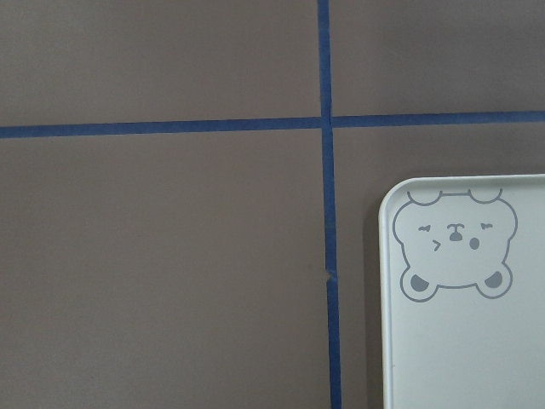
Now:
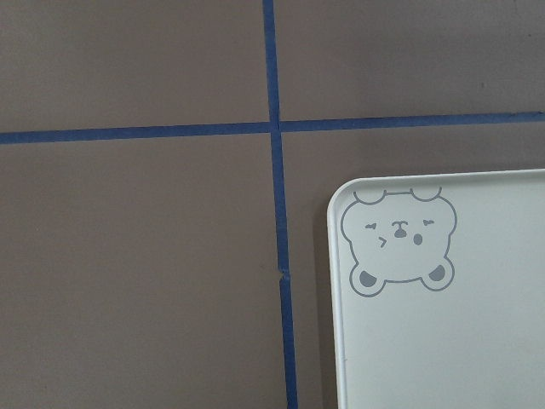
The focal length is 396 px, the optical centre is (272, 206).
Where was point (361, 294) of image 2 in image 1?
[411, 299]
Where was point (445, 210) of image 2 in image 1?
[505, 213]
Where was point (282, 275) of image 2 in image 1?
[329, 276]
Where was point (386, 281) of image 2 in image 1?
[438, 286]
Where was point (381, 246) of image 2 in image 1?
[435, 250]
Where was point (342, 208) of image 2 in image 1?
[395, 208]
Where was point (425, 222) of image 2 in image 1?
[483, 226]
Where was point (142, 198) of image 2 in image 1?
[190, 194]
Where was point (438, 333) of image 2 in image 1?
[493, 343]
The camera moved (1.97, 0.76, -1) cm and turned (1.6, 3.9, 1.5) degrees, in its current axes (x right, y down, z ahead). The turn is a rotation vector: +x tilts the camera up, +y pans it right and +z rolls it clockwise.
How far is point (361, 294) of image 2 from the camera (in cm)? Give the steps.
Match in image 1: (411, 299)
Lens distortion: small
Corrected for the turn = (411, 299) rotated by (-1.6, -3.9, -1.5) degrees = (385, 305)
Parallax in x = 385 - 361 = 24 px
Pixels from centre = 385 - 272 = 113 px
Depth = (focal length * move right - pixels from centre * move ahead) / parallax = (396 * 1.97 - 113 * (-1)) / 24 = (780.12 - (-113)) / 24 = 893.12 / 24 = 37.2 cm
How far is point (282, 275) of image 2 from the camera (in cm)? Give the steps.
Match in image 1: (329, 276)
Lens distortion: small
Corrected for the turn = (329, 276) rotated by (-1.6, -3.9, -1.5) degrees = (304, 286)
Parallax in x = 304 - 282 = 22 px
Pixels from centre = 304 - 272 = 32 px
Depth = (focal length * move right - pixels from centre * move ahead) / parallax = (396 * 1.97 - 32 * (-1)) / 22 = (780.12 - (-32)) / 22 = 812.12 / 22 = 36.9 cm
